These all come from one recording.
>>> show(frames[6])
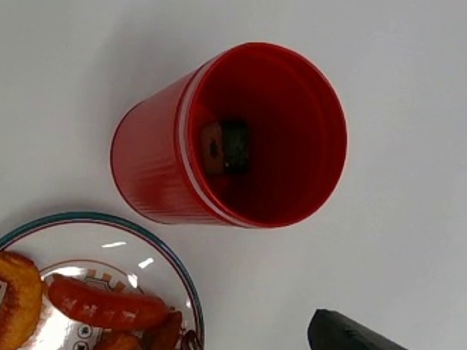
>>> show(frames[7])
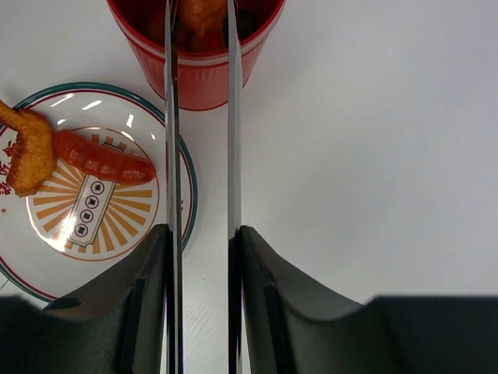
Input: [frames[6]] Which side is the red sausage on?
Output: Left
